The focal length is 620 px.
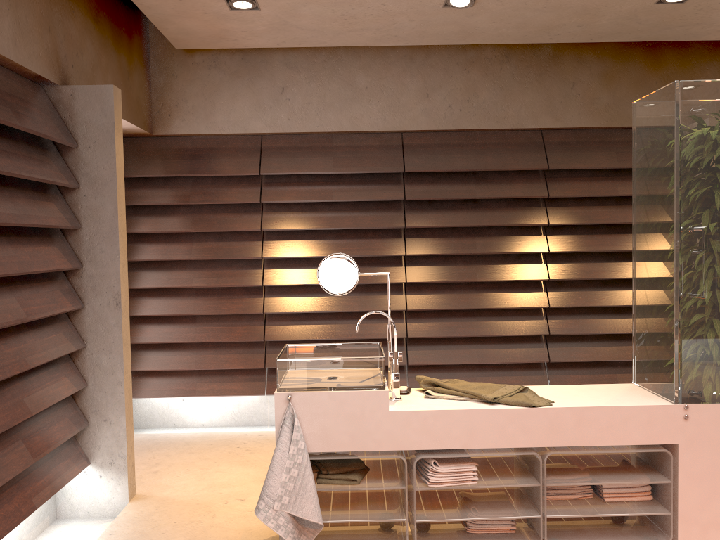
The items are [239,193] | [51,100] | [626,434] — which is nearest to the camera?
[626,434]

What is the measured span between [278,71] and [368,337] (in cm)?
192

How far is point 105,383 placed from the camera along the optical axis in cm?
299

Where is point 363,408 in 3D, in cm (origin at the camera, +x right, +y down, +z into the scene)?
(1, 52, 233)

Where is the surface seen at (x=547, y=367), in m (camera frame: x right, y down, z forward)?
(1.32, 0.68, 4.38)

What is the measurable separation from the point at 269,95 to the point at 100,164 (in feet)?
5.32

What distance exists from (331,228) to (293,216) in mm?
278

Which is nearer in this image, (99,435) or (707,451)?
(707,451)

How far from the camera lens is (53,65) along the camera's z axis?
2.86 meters

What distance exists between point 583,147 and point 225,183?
249 centimetres

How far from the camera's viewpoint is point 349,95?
14.1 feet

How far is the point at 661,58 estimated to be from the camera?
14.1 ft

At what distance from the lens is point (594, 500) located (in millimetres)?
2488

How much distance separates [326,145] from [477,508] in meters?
2.70

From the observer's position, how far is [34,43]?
106 inches

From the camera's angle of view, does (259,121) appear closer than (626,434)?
No

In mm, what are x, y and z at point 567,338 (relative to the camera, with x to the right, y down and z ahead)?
(1459, 481, 4379)

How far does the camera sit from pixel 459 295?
4321 millimetres

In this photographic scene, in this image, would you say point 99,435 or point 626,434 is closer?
point 626,434

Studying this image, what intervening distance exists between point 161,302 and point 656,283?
3.14m

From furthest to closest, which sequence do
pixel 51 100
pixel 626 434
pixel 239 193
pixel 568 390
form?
pixel 239 193 → pixel 51 100 → pixel 568 390 → pixel 626 434

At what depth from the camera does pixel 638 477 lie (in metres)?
2.40

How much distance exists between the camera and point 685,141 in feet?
7.52
